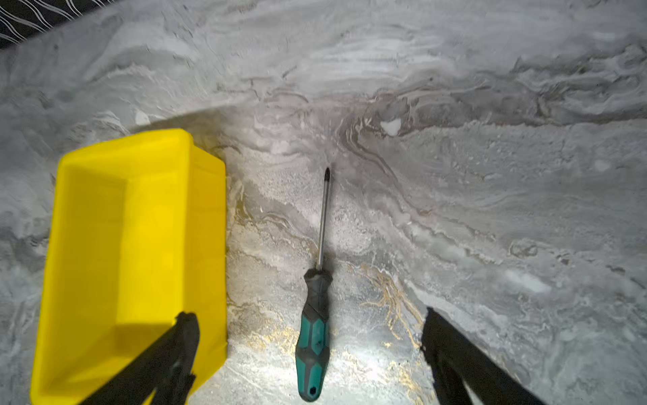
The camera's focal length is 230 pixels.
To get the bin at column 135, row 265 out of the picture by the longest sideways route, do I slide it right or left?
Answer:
right
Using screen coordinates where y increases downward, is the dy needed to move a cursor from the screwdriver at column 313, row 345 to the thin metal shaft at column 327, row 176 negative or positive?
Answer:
negative
